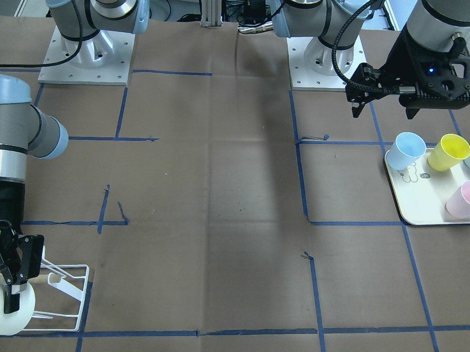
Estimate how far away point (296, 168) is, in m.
0.942
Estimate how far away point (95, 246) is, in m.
0.812
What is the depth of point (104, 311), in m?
0.745
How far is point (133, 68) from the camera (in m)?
1.088
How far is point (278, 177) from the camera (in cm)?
93.0
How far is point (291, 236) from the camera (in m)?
0.848
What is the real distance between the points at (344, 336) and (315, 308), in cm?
7.6
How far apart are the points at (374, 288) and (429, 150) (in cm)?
41.1
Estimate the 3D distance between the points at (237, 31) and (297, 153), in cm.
48.0
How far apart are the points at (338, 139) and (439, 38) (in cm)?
58.4
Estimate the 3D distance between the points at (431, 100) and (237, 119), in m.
0.635
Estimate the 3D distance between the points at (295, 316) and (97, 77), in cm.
84.1
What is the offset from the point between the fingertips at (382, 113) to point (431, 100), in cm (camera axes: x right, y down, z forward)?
-1.2, 1.2, -17.5
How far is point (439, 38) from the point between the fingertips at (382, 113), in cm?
19.2
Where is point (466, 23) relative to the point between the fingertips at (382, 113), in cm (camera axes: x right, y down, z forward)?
0.8, -6.6, -20.7
